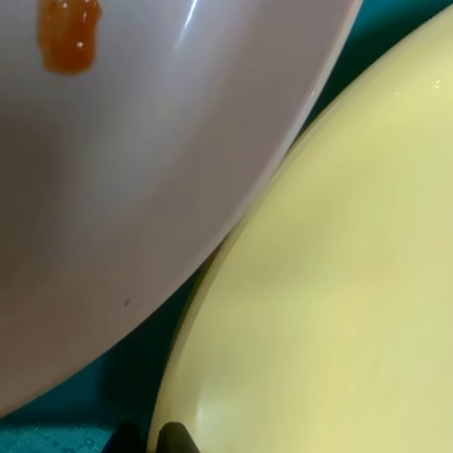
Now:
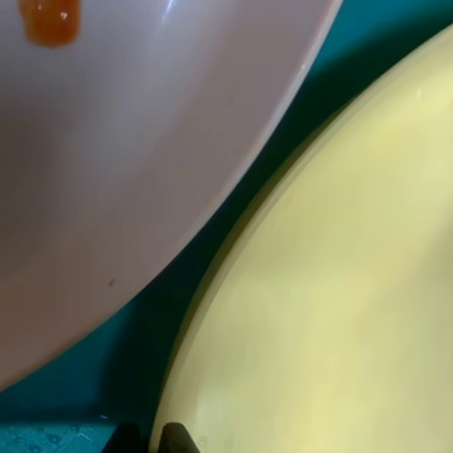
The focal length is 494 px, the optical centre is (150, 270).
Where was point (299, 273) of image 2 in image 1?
[309, 289]
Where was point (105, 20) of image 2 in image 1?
[118, 48]
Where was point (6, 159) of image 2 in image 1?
[23, 182]
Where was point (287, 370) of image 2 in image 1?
[298, 384]
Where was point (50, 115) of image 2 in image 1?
[66, 140]
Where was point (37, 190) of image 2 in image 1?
[52, 211]
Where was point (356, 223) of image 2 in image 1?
[366, 239]
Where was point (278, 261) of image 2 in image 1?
[288, 277]
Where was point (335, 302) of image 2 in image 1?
[345, 317]
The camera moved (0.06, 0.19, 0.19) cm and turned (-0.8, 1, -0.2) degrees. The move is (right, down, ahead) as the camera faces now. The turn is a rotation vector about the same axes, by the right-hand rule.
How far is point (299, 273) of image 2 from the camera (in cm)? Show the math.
Match in image 1: (309, 289)
Lens distortion: small
Corrected for the turn = (309, 289) rotated by (0.8, -1, 0.2) degrees = (299, 283)
Parallax in y = 283 - 273 = 10 px
Pixels from centre = 283 - 270 = 13 px
Depth = (focal length * move down - pixels from centre * move ahead) / parallax = (494 * 0.19 - 13 * 0.19) / 10 = (93.86 - 2.47) / 10 = 91.39 / 10 = 9.1 cm
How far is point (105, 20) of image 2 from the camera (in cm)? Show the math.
Match in image 1: (118, 48)
Lens distortion: small
Corrected for the turn = (118, 48) rotated by (0.8, -1, 0.2) degrees = (110, 39)
Parallax in y = 39 - 20 = 19 px
Pixels from centre = 39 - 270 = -231 px
Depth = (focal length * move down - pixels from centre * move ahead) / parallax = (494 * 0.19 - (-231) * 0.19) / 19 = (93.86 - (-43.89)) / 19 = 137.75 / 19 = 7.2 cm
